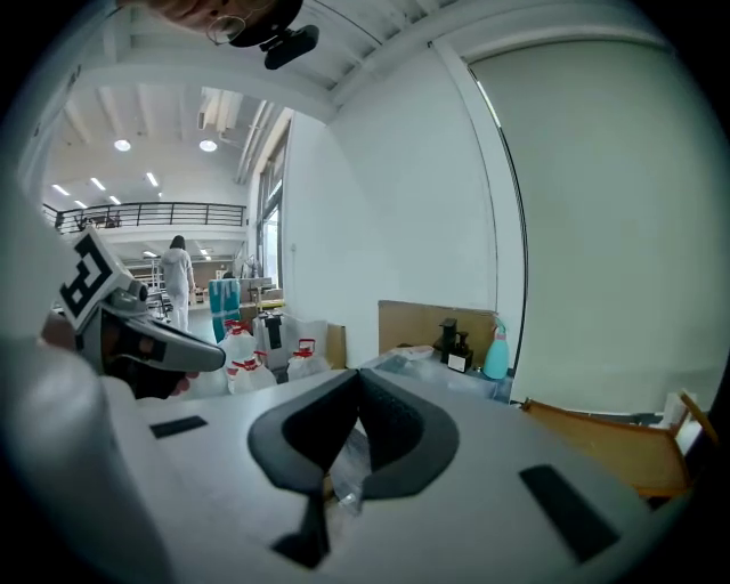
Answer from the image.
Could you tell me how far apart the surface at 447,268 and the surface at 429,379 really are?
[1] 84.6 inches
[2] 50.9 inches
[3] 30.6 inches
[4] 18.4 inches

[4] 18.4 inches

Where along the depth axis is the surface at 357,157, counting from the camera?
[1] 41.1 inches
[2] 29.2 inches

[1] 41.1 inches

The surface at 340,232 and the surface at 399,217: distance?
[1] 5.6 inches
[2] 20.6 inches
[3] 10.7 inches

[2] 20.6 inches

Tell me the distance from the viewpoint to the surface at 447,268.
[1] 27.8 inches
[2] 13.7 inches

[1] 27.8 inches

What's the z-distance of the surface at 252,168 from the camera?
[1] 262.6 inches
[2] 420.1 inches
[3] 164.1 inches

[3] 164.1 inches

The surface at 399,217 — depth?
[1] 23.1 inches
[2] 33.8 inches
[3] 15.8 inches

[2] 33.8 inches

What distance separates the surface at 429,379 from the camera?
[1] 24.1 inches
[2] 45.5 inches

[1] 24.1 inches

